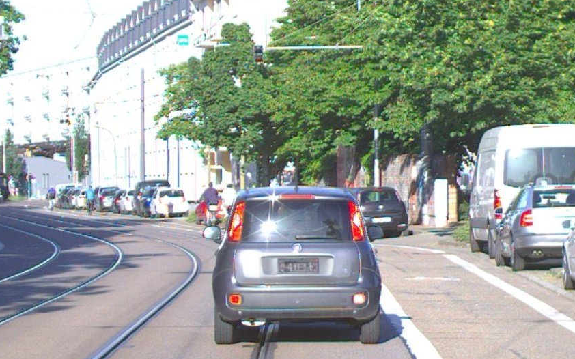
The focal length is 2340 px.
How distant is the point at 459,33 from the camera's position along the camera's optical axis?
181 ft

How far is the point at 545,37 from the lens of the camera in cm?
5334

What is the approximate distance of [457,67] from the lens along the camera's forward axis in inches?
2159

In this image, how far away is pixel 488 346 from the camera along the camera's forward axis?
23.0 meters

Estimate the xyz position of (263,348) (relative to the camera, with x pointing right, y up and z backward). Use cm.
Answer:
(-23, -161, -2247)

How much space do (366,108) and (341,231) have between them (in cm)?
5454

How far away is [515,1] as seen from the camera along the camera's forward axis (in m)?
53.8

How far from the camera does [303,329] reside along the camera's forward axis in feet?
72.8

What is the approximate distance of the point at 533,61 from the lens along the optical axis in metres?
54.8

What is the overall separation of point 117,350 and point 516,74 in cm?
3084

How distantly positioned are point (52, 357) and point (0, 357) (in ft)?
1.57

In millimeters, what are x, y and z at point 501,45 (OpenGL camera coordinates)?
(4827, 2995, -52672)

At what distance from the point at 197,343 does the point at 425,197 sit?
5459cm

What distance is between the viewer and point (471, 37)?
5383 cm

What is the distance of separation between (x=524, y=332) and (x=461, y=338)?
150 centimetres

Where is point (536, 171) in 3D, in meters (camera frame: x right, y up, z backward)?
(4.83, 0.15, -45.28)

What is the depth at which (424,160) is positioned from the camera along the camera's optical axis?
7782 centimetres

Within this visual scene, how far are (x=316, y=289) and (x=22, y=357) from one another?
276 cm
